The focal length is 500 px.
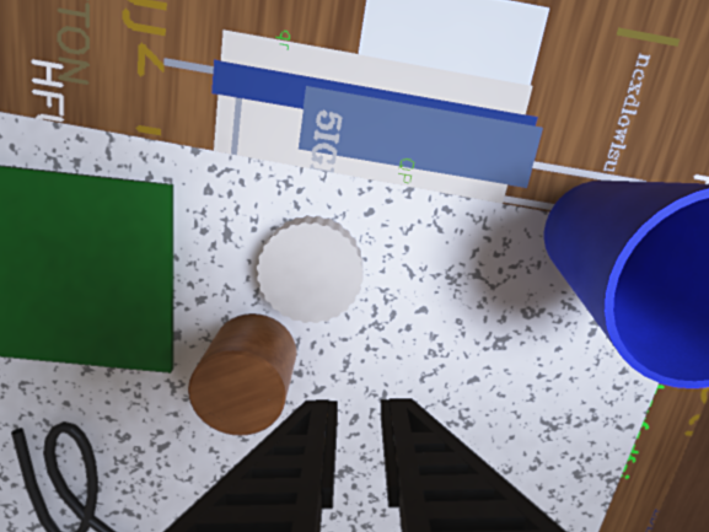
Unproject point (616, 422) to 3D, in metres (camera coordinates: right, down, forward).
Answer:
(0.157, 0.093, 0.296)

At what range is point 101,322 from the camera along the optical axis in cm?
27.3

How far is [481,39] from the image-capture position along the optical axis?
0.763 feet

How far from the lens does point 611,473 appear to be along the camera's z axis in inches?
12.10

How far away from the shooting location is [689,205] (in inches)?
8.36

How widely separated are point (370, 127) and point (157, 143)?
0.106 metres

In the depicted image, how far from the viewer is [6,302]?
270 mm

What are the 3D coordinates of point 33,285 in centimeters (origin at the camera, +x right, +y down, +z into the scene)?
(-17.0, 1.0, 26.7)

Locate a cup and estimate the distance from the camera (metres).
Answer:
[666, 275], 0.235 metres

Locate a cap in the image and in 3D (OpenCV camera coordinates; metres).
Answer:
(311, 269), at (-0.021, 0.002, 0.249)

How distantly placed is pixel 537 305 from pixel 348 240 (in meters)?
0.113

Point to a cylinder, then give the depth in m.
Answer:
[243,375], 0.235 m

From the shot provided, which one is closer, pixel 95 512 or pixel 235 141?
pixel 235 141

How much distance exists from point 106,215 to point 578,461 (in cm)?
30.6

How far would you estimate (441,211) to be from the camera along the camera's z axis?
0.258m

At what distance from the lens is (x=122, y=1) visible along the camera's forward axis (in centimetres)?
22.9

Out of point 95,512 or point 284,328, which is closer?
point 284,328

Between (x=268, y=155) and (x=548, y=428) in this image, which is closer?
(x=268, y=155)

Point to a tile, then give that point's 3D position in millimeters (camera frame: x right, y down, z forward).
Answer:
[70, 267], at (-149, 1, 264)

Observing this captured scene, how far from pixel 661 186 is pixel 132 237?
0.243 metres

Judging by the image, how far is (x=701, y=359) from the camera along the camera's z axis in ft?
0.633
